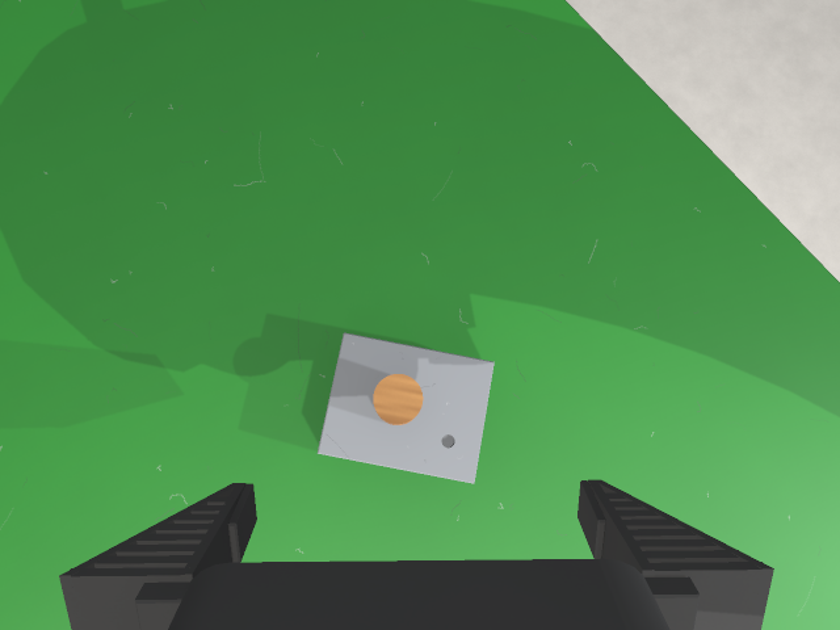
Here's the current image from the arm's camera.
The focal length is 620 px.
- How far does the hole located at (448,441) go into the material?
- 0.5 cm
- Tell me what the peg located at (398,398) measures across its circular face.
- 1.9 cm
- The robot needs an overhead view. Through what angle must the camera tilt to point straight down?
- 12°
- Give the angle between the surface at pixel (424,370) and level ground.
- 0°
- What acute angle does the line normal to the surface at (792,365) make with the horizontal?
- 90°
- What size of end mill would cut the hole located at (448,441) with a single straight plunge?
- 0.5 cm
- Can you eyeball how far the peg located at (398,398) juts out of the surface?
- 1.6 cm
